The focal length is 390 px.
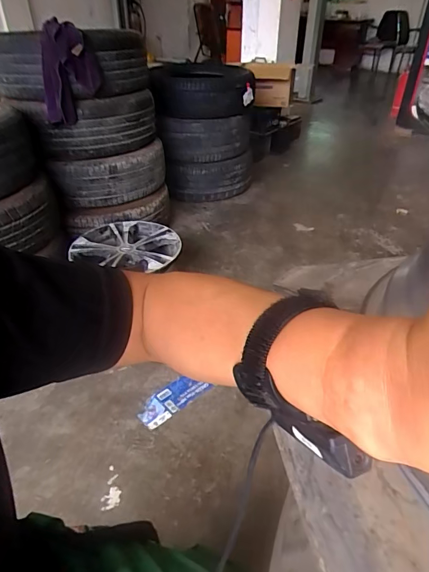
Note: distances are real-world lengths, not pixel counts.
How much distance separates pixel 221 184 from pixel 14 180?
1.189 metres

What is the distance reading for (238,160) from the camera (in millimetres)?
2175

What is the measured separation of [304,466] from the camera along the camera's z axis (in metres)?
0.285

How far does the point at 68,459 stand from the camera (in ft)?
3.297

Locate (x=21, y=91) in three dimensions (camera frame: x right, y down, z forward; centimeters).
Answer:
(-73.7, -74.3, 149.3)

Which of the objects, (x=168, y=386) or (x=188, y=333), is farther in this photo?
(x=168, y=386)

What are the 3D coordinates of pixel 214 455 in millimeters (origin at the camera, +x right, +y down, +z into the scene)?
(-1, 441, 1013)

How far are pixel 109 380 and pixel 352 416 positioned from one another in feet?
3.729

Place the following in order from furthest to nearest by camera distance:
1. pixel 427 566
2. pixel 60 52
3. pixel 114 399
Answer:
1. pixel 60 52
2. pixel 114 399
3. pixel 427 566

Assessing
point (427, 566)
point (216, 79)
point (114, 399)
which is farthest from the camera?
point (216, 79)

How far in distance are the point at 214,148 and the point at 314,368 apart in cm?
201.0

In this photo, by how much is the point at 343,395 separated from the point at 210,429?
97.7 cm

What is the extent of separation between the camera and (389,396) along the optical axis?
15.8cm

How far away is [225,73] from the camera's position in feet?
6.986

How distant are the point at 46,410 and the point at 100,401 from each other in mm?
149

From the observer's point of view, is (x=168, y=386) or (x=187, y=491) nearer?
(x=187, y=491)

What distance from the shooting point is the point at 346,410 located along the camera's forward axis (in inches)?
6.84

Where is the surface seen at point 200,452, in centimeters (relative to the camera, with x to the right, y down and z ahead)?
(-3.7, 43.6, 102.5)

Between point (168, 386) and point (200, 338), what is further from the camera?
point (168, 386)

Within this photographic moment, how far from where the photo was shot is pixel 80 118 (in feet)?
4.963

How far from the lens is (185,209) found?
214.2 centimetres

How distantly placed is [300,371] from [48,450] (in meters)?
1.030

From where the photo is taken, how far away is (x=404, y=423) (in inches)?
5.93
